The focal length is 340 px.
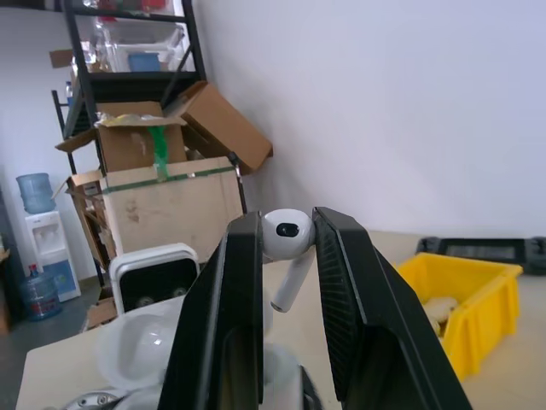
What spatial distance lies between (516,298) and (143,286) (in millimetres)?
390

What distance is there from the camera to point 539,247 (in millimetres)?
563

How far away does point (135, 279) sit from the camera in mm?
186

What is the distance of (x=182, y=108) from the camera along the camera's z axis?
1052mm

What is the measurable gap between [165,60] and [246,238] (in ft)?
4.634

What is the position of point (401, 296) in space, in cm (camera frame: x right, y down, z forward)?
(2.6, 1.8, 6.5)

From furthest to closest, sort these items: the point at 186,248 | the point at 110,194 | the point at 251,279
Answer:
1. the point at 110,194
2. the point at 186,248
3. the point at 251,279

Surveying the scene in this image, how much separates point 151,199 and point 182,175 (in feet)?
0.375

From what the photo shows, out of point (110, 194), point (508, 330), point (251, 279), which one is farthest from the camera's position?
point (110, 194)

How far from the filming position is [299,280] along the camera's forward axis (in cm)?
10.8

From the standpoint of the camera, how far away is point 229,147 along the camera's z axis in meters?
1.082

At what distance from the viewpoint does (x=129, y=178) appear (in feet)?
3.069

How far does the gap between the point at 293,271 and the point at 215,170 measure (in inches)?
38.68

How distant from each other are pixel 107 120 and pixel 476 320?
927 millimetres

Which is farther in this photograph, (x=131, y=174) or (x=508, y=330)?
(x=131, y=174)

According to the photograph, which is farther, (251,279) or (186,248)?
(186,248)

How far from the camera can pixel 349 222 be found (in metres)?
0.088

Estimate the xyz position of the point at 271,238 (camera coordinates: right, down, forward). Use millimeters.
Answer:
(1, 10, 97)

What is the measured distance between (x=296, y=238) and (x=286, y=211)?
0.042 ft

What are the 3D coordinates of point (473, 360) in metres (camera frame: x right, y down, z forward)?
(0.204, 0.155, 0.331)

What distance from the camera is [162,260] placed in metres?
0.192

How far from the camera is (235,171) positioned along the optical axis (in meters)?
1.101

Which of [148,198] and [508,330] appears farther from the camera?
[148,198]
